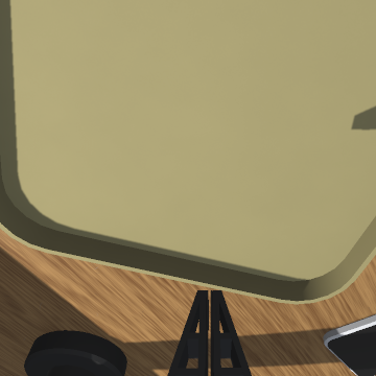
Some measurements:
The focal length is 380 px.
Operator: Is the spot at pixel (170, 45) less than 100 mm out from the lens?
(1) No
(2) Yes
Robot: (1)
Operator: camera-to-spot at pixel (150, 311) minus camera-to-spot at pixel (307, 131)?
(1) 115 mm
(2) 67 mm
(3) 23 mm
(4) 39 mm
Robot: (1)
Operator: Depth of the spot at pixel (336, 360) from the viewer?
(1) 335 mm
(2) 651 mm
Robot: (1)
Operator: Estimate how far the spot at pixel (219, 81) lies from the tray seen at (230, 126) in the physical scene.
(1) 15 mm
(2) 26 mm
Robot: (2)
Operator: Estimate how far from the lens the tray seen at (230, 126) is.
(1) 313 mm
(2) 201 mm
(3) 129 mm
(4) 489 mm
Robot: (2)
Operator: Tell me how far into the scene the spot at pixel (47, 81) sits, measured from the camera.
(1) 333 mm
(2) 566 mm
(3) 962 mm
(4) 196 mm
Robot: (4)
Operator: What's the camera's distance to the spot at pixel (48, 109)?
(1) 205 mm
(2) 103 mm
Robot: (1)
